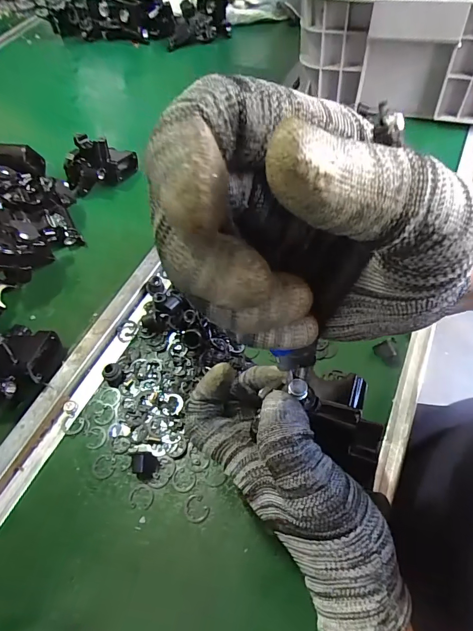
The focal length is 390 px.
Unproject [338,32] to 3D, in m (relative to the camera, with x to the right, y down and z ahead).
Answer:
(0.124, -0.344, 0.470)

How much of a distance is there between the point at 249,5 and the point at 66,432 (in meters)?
0.715

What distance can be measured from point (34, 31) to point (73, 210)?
38.9cm

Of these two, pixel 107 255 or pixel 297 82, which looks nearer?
pixel 107 255

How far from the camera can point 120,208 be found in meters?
0.460

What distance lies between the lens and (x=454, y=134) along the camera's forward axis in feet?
1.694

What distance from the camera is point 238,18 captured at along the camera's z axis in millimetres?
649

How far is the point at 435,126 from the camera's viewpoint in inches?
20.46

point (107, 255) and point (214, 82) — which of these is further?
point (107, 255)

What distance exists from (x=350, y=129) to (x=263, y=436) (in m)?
0.127

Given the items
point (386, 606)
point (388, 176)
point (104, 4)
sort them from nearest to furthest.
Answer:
point (388, 176) → point (386, 606) → point (104, 4)

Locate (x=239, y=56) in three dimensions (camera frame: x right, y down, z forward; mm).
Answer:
(5, -456, 680)

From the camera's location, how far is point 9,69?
0.662 m

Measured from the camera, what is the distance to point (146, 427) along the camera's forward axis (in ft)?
1.060

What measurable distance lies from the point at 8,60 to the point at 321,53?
1.717 feet

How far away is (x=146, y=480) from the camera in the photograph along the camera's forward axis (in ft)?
0.993

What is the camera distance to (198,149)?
9.1 cm

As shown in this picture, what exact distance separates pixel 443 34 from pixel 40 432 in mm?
574

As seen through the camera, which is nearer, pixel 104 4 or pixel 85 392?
pixel 85 392

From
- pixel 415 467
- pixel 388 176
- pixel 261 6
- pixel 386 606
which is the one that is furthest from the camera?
pixel 261 6

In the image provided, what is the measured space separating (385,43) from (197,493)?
520 mm

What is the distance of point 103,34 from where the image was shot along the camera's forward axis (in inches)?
24.52

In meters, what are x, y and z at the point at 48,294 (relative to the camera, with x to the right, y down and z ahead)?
(-0.199, -0.022, 0.408)
